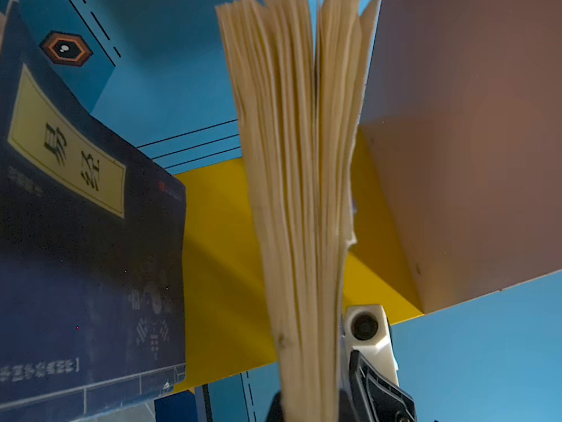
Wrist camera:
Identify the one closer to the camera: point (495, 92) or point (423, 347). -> point (495, 92)
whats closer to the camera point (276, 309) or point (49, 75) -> point (276, 309)
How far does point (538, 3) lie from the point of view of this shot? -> 12.5 centimeters
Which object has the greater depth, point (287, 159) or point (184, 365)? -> point (184, 365)
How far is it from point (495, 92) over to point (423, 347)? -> 65.0 centimeters
